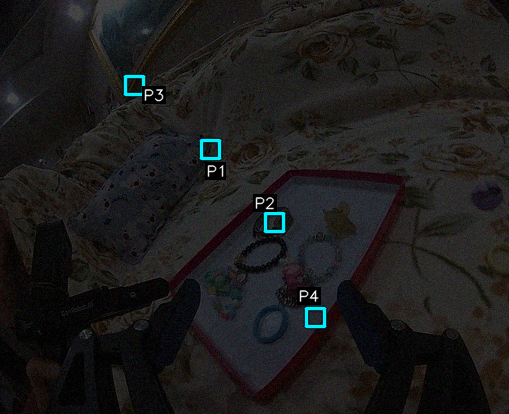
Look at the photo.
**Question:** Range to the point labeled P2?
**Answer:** approx. 11.1 inches

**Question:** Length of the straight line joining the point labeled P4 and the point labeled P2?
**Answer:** approx. 5.6 inches

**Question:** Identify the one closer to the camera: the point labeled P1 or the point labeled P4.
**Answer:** the point labeled P4

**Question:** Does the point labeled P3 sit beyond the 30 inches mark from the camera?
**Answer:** yep

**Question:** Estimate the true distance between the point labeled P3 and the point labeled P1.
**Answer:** approx. 43.1 inches

